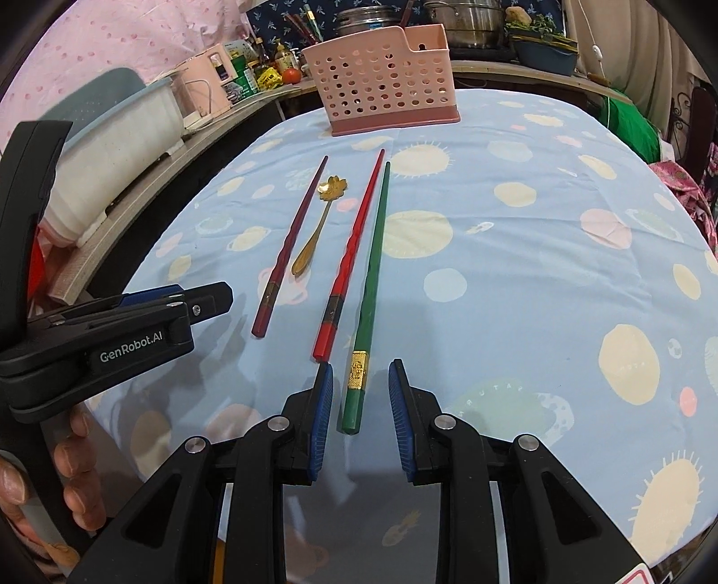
(1) The green chopstick at pixel (370, 279) — depth? Report lengths in millimetres.
Solution: approximately 167 millimetres
(2) Which is closer to where the photo was taken from, the table at pixel (539, 292) or the spot at pixel (272, 443)?
Solution: the spot at pixel (272, 443)
(3) How far away from the viewer does the spot at pixel (439, 207) sit? Report lengths in millimetres.
Solution: approximately 194 millimetres
(4) Does the spot at pixel (172, 139) appear deeper in the image than the spot at pixel (484, 106)? Yes or no?
Solution: yes
